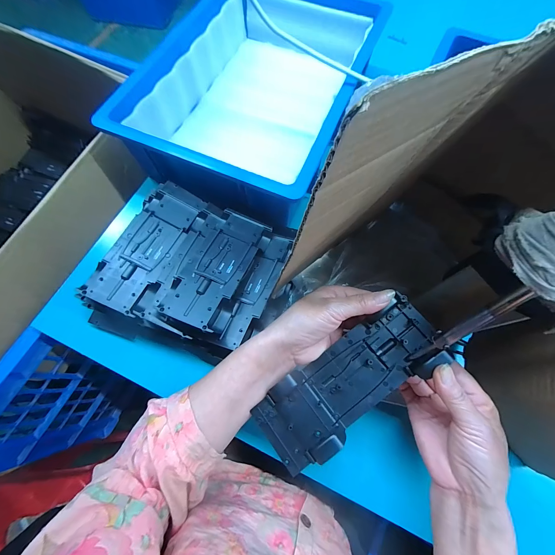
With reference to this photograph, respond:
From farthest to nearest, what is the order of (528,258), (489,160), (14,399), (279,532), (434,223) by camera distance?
(14,399)
(434,223)
(279,532)
(489,160)
(528,258)

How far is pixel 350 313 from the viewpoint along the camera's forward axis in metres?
0.249

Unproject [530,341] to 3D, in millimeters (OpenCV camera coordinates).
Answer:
(267, 67, 278)

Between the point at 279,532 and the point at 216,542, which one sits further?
the point at 279,532

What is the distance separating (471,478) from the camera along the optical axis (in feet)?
0.716

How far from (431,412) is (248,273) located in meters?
0.254

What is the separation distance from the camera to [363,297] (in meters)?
0.250

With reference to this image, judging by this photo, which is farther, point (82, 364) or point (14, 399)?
point (82, 364)

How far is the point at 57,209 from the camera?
15.42 inches

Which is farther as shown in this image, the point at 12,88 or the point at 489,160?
the point at 12,88

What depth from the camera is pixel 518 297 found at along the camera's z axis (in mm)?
179

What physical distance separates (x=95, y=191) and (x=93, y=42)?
5.815ft

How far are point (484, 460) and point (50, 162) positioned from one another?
3.348 feet

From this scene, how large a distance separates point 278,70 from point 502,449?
71.2 centimetres

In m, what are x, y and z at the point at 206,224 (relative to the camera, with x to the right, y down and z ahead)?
(-0.100, -0.075, 0.374)

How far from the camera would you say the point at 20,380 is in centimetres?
40.7

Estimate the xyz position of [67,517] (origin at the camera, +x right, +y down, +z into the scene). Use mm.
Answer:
(-166, 190, 209)

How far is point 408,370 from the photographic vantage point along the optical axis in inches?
10.09

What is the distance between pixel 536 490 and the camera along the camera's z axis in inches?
17.22

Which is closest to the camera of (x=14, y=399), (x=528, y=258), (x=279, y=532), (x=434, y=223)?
(x=528, y=258)

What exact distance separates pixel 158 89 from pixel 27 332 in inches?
16.29

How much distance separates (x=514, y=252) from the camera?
17.4 centimetres

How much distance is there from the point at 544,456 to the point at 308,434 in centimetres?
25.6
